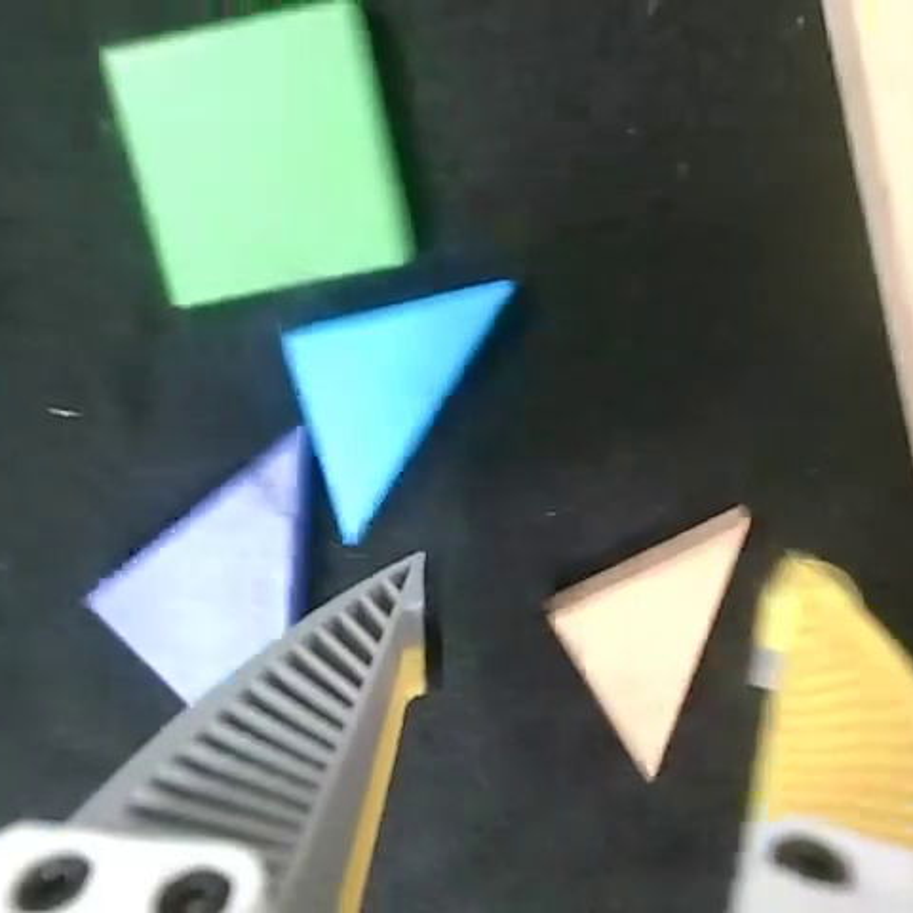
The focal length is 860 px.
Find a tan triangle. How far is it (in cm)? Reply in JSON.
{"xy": [647, 630], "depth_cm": 13.8}
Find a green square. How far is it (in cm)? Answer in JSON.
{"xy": [257, 155], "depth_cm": 11.7}
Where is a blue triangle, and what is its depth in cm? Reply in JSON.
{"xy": [385, 390], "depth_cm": 12.4}
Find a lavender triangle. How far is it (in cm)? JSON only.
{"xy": [212, 573], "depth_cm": 13.4}
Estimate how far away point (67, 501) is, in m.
0.141
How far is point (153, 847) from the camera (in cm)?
7.2
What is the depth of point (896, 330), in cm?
12.6
